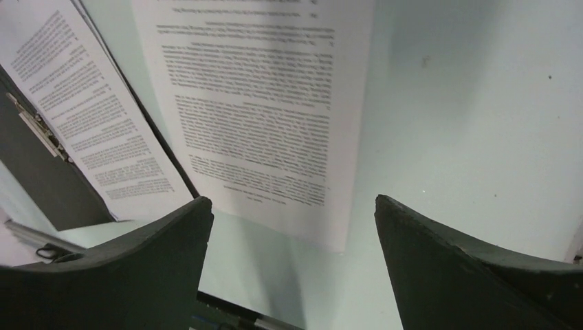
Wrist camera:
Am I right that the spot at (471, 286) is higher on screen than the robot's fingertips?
No.

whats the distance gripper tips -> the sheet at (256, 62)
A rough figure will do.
13cm.

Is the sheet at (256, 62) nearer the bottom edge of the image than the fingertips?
No.

